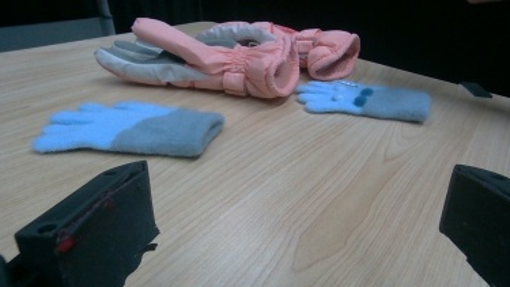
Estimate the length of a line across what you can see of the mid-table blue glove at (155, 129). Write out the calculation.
Real size: about 13.7 cm
Edge pixels: (47, 126), (220, 131)
Apparent size = sqrt((220 - 47)^2 + (131 - 126)^2) = 173 px
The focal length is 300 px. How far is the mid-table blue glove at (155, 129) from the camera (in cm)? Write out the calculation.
Depth = focal length * real size / apparent size = 300 * 13.7 / 173 = 23.8 cm
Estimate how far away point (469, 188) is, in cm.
7.9
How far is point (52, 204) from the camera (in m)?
0.172
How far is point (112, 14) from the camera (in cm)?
127.7
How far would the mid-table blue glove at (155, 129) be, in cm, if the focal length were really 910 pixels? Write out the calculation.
Depth = focal length * real size / apparent size = 910 * 13.7 / 173 = 72.1 cm
